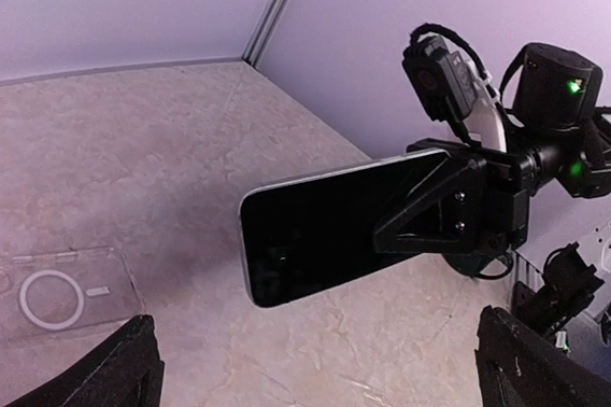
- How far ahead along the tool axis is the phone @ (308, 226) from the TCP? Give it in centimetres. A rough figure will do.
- 10 cm ahead.
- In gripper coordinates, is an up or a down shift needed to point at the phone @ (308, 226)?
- The gripper should go down.
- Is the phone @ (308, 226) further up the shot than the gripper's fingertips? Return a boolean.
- True.
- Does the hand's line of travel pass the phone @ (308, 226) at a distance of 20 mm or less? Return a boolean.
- false
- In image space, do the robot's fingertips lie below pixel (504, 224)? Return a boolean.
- True.
